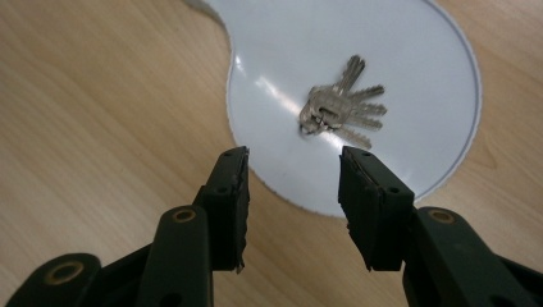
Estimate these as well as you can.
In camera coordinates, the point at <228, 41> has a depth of 21.2 centimetres.
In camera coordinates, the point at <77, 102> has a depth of 21.8 centimetres.
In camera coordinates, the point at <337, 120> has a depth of 19.1 centimetres.
